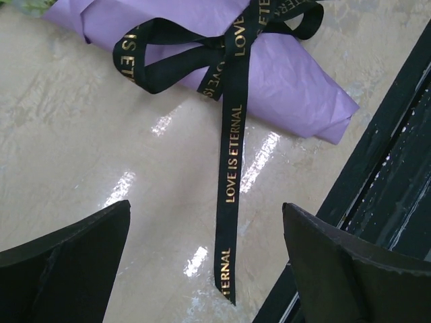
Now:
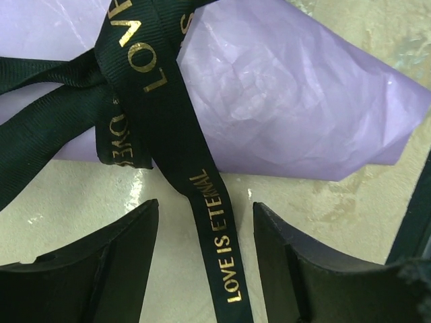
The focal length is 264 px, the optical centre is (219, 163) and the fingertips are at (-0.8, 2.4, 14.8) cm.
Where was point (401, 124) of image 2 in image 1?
[341, 114]
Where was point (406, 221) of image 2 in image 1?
[338, 180]
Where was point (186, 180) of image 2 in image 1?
[230, 109]
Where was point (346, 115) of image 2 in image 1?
[315, 100]
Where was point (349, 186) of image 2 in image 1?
[311, 150]
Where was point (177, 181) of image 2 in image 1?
[226, 108]
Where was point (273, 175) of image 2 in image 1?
[274, 122]
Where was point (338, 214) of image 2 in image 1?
[302, 164]
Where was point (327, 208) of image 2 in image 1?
[297, 159]
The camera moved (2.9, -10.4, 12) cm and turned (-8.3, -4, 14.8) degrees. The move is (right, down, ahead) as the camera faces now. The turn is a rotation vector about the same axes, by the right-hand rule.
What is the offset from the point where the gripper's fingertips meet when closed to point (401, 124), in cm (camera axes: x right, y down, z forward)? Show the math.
Same point in image 1: (341, 114)
Lens distortion: small
Corrected for the turn = (341, 114) rotated by (8.3, 4, -14.8) degrees = (347, 36)
Shift in y = 36 - 124 = -88 px
Pixels from centre = 36 - 163 = -127 px
Depth = (focal length * move down - pixels from centre * move ahead) / shift = (264 * (-10.4) - (-127) * 12) / (-88) = (-2745.6 - (-1524)) / (-88) = -1221.6 / (-88) = 13.9 cm
Right of the camera: about 9.7 cm
Down from the camera: about -2.1 cm
From the fingertips = (right, down, depth) - fingertips = (9.7, -2.1, 13.9) - (-0.8, 2.4, 14.8) = (10.5, -4.5, -0.9) cm
Between the fingers? no
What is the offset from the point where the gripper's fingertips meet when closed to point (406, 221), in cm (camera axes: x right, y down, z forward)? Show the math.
Same point in image 1: (338, 180)
Lens distortion: small
Corrected for the turn = (338, 180) rotated by (8.3, 4, -14.8) degrees = (357, 107)
Shift in y = 107 - 221 = -114 px
Pixels from centre = 107 - 163 = -56 px
Depth = (focal length * move down - pixels from centre * move ahead) / shift = (264 * (-10.4) - (-56) * 12) / (-114) = (-2745.6 - (-672)) / (-114) = -2073.6 / (-114) = 18.2 cm
Right of the camera: about 13.1 cm
Down from the camera: about 4.0 cm
From the fingertips = (right, down, depth) - fingertips = (13.1, 4.0, 18.2) - (-0.8, 2.4, 14.8) = (13.9, 1.6, 3.4) cm
Between the fingers? no
